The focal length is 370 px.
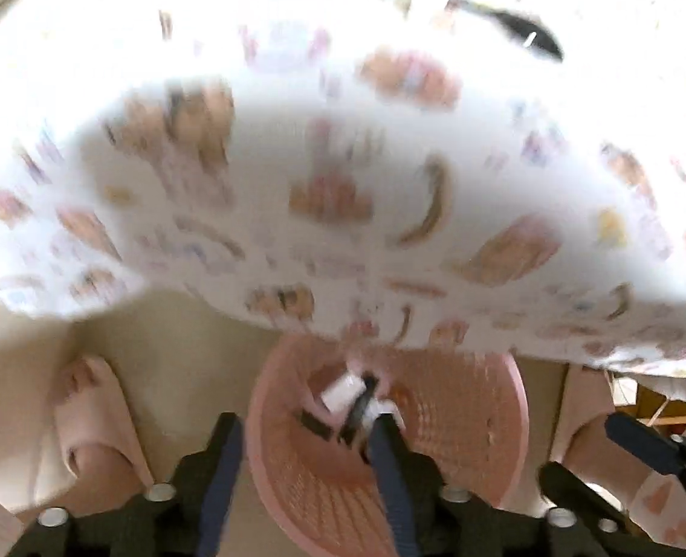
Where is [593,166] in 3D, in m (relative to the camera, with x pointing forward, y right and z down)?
(0.109, 0.091, -0.043)

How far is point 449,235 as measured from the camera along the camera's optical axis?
0.11 meters

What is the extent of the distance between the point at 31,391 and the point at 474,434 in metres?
0.52

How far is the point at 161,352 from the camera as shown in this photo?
446 mm

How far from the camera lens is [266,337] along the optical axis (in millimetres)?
477

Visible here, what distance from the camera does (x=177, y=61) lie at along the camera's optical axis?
0.09 metres

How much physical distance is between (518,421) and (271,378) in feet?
0.72

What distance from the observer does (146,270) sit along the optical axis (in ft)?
0.55

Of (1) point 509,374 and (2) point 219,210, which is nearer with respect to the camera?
(2) point 219,210

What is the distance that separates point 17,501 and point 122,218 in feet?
1.59

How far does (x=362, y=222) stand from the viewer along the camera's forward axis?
0.11 metres

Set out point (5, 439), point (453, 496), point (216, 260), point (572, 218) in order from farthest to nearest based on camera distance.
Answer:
point (5, 439) → point (216, 260) → point (572, 218) → point (453, 496)

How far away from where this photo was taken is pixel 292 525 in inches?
8.84

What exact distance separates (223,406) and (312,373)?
12.5 cm

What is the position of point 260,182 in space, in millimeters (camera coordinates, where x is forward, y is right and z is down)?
(94, -21, -26)

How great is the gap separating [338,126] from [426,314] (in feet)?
0.45

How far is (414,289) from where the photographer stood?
0.17 m

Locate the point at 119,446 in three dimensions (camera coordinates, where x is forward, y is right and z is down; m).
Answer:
(0.355, -0.268, 0.197)

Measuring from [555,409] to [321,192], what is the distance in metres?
0.60

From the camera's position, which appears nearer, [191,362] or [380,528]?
[380,528]

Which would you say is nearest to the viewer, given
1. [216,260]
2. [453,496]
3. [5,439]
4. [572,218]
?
[453,496]

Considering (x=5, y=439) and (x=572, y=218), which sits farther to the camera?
(x=5, y=439)

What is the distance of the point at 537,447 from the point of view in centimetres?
49.0
